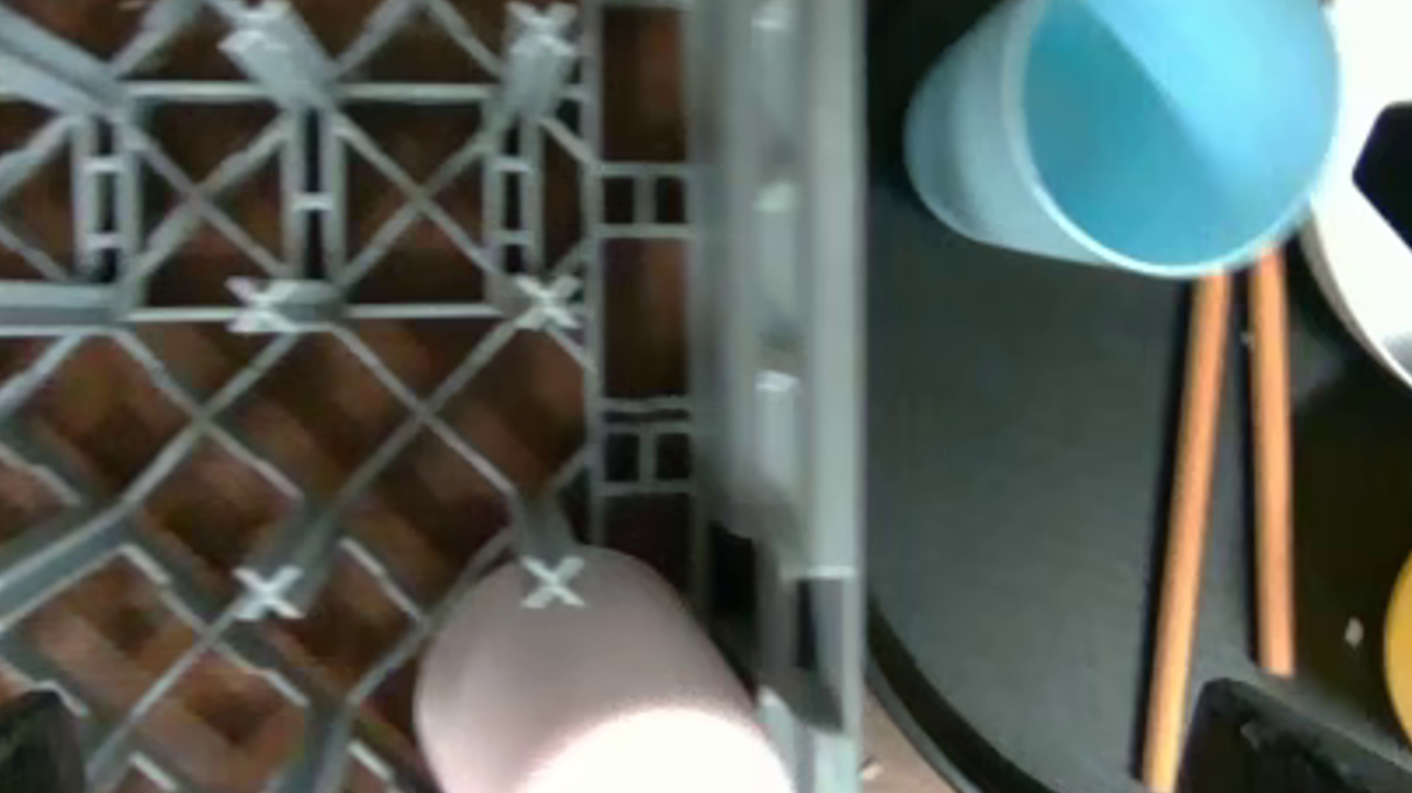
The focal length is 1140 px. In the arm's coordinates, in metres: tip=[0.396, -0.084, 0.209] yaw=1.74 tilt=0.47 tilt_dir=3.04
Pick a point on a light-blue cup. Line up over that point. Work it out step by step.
Light-blue cup: pixel (1123, 113)
Where the gripper would land: (533, 470)
Gap right in the image: about 0.146 m
Gap up in the image: about 0.094 m
Image right, in the arm's axes = (cos(yaw), sin(yaw)) = (cos(1.74), sin(1.74)) = (-0.168, 0.986)
Image up, in the arm's axes = (-sin(yaw), cos(yaw)) = (-0.986, -0.168)
Move = gap right * image right + gap up * image up = 0.146 * (-0.168, 0.986) + 0.094 * (-0.986, -0.168) = (-0.117, 0.128) m
Goal = tip + move = (0.396, -0.084) + (-0.117, 0.128) = (0.279, 0.044) m
Distance to move = sqrt((-0.117)^2 + 0.128^2) = 0.173 m
Already lined up (within 0.02 m)? 0.173 >= 0.02, so no
